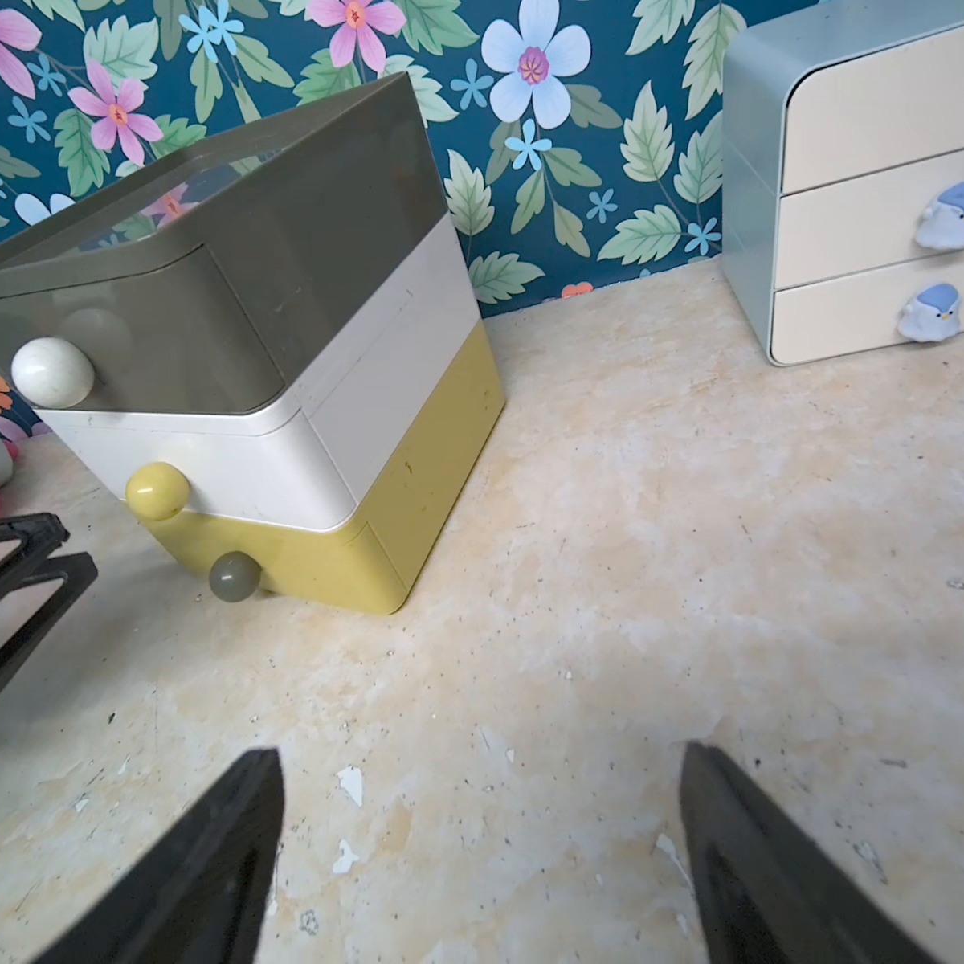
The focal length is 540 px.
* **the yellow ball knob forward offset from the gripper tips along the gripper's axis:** 0.183 m
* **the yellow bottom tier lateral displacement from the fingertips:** 0.062 m to the left
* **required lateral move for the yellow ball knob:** Left
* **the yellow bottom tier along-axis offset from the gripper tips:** 0.174 m
